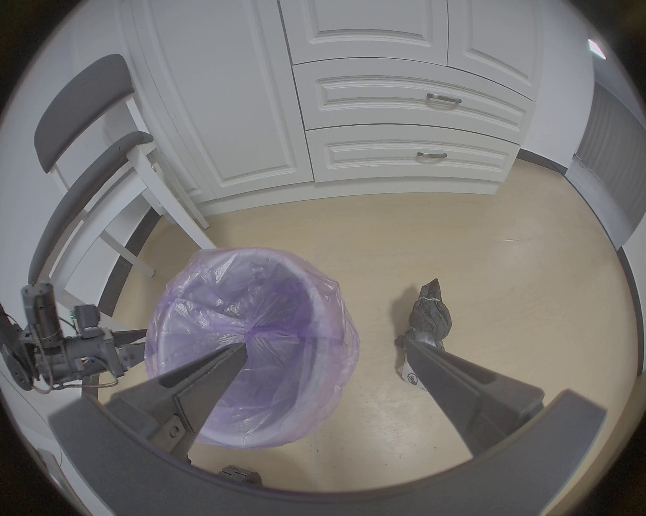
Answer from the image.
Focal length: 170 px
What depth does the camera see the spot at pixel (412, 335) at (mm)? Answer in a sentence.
I'd say 307 millimeters.
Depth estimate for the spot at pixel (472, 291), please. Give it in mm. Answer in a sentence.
Its depth is about 371 millimeters.
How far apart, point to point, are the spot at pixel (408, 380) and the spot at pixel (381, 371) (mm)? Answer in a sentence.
They're about 62 millimeters apart.
